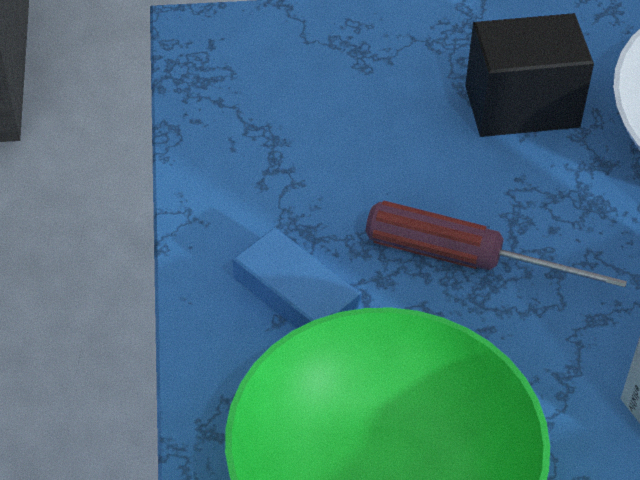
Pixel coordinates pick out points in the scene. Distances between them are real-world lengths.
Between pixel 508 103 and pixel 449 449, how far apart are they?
8.47 inches

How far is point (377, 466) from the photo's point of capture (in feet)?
2.215

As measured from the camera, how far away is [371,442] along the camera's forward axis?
68.3 centimetres

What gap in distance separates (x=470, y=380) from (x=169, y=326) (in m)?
0.157

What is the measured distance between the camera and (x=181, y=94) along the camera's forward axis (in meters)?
0.838

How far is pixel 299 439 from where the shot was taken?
679 mm

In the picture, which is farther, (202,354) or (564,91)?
(564,91)

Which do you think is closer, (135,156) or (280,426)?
(280,426)

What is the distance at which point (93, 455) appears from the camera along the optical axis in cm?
177.6

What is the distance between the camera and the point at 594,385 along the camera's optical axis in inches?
27.97

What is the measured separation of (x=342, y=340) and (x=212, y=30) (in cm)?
26.5

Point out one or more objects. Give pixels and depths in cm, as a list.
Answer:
- block [293, 280]: 72.8 cm

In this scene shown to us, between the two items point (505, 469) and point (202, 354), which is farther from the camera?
point (202, 354)

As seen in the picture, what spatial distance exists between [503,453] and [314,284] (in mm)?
132

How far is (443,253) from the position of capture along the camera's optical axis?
74.7 centimetres

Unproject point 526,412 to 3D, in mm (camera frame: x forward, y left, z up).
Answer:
(658, -95, -79)

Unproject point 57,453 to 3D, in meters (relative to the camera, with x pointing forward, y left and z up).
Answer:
(1.777, 0.325, -0.264)

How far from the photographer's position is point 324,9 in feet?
2.907
